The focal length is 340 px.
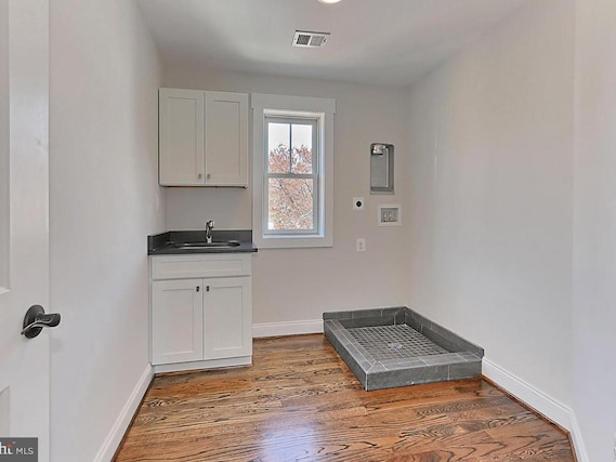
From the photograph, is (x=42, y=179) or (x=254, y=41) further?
(x=254, y=41)

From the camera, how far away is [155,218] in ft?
8.91

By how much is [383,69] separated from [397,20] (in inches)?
31.9

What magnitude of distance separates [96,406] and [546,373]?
7.76 ft

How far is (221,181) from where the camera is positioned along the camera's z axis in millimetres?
2923

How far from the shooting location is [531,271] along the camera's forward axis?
6.90 ft

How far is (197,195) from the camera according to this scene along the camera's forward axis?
3.18m

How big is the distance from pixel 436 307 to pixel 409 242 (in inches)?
29.7

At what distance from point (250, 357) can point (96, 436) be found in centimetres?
131

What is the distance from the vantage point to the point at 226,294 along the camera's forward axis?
2663 millimetres

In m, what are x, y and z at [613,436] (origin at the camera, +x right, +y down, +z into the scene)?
(1.14, 0.77, 1.28)

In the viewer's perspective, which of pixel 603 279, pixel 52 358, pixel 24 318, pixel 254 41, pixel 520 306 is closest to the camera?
pixel 24 318

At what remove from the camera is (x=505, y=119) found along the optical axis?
2326mm

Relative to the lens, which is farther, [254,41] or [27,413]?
[254,41]

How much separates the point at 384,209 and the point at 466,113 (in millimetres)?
1221

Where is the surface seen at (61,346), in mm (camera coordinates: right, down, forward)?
(-860, 404, 1205)

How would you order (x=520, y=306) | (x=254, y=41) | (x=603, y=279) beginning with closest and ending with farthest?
(x=603, y=279) < (x=520, y=306) < (x=254, y=41)

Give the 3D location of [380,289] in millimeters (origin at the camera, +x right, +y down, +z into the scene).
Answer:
(761, 613, 3612)

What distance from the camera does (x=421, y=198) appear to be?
3.38 metres

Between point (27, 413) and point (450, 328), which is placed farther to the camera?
point (450, 328)

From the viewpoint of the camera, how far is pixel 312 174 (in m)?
3.51

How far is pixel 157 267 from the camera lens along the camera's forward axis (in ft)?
8.35

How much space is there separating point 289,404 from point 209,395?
0.55 meters
